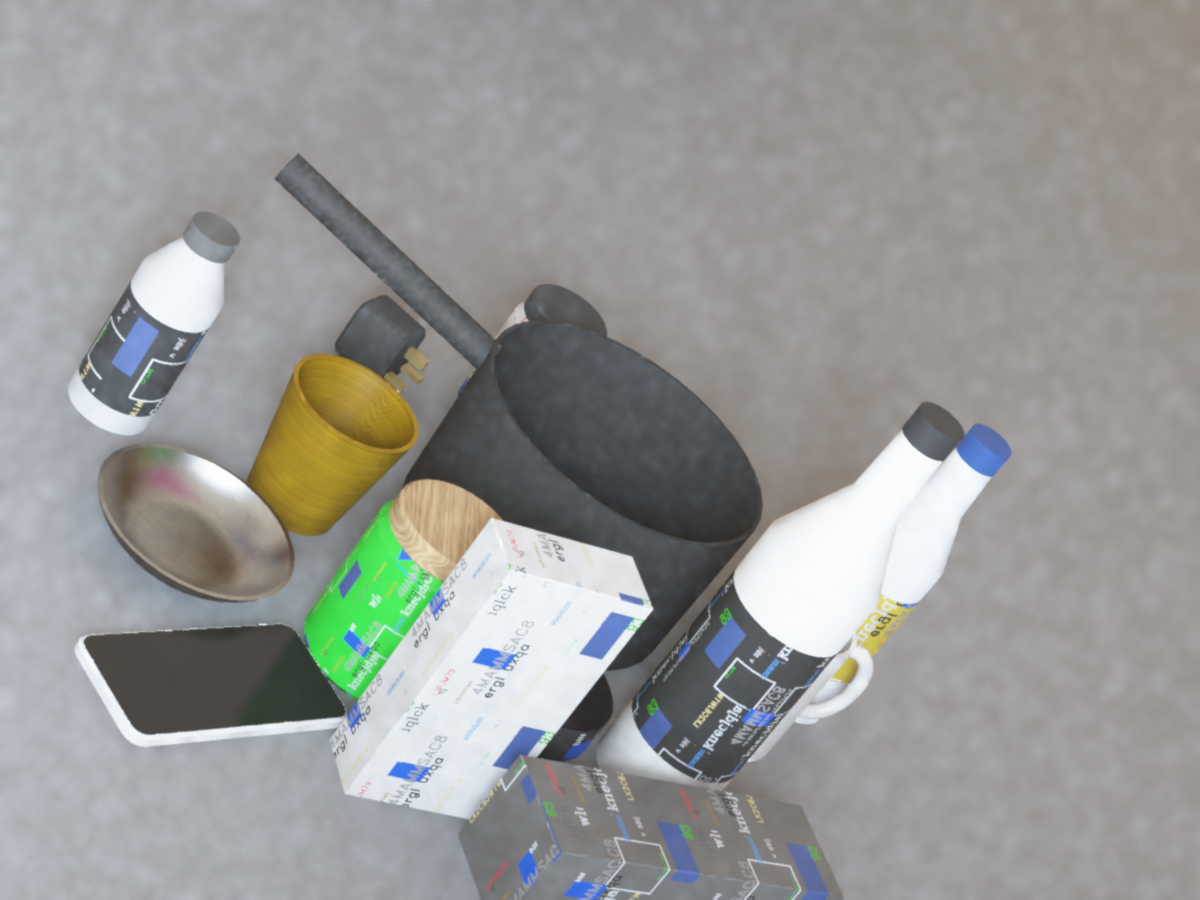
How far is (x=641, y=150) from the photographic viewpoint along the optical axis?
2.366 meters

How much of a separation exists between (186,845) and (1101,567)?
1049mm

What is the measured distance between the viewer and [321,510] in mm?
1654

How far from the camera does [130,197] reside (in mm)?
1848

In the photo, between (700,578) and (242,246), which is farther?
(242,246)

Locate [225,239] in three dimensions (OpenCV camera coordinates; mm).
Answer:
(-213, -120, 1590)

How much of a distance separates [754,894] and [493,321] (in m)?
0.588

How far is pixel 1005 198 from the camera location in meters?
2.771

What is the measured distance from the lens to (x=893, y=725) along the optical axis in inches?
74.23

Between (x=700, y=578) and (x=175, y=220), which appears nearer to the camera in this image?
(x=700, y=578)

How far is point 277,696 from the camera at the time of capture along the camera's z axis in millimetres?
1526

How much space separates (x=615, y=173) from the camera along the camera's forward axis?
2.302 m

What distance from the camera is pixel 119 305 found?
5.296 ft

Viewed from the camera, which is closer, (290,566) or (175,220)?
(290,566)

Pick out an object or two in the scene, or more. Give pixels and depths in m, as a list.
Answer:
- box (637,840): 1.504 m

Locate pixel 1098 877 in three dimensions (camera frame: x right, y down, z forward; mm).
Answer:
(336, 288, 1886)

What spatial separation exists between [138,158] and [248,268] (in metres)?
0.112

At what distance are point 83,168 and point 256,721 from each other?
0.501 m
